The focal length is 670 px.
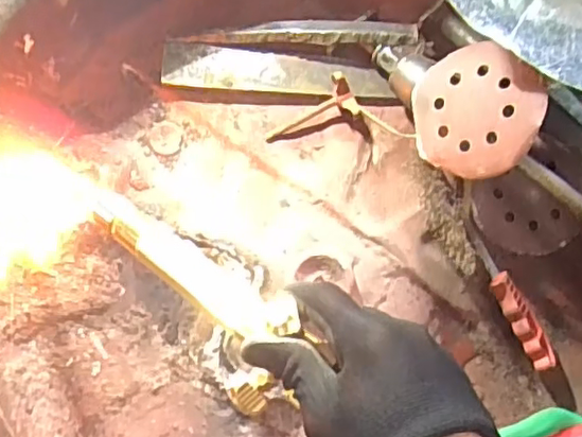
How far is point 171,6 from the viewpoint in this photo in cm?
63.0

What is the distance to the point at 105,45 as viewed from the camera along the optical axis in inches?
24.09

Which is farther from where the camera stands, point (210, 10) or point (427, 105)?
point (210, 10)

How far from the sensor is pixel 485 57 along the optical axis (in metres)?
0.557

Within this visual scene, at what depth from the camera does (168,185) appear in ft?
2.050

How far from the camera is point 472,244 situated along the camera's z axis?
59.8 centimetres

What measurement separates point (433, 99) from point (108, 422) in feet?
1.311

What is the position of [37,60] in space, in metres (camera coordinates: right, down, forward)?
(-0.209, -0.130, 0.565)

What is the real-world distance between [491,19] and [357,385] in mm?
321

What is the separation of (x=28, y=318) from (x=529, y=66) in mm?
469

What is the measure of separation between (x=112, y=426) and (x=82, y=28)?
0.345m

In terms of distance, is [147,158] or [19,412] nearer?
[19,412]

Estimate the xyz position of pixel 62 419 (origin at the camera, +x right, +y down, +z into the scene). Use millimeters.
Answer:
(-195, 171, 582)

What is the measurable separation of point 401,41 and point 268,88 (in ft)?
0.430

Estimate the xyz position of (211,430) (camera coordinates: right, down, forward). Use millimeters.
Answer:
(-71, 188, 602)

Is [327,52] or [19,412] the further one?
[327,52]

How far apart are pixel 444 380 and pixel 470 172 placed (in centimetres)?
25.8

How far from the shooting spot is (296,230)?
0.601m

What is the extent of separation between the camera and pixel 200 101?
63.6 cm

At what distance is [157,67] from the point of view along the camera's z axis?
0.635 metres

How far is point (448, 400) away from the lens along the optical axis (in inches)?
12.89
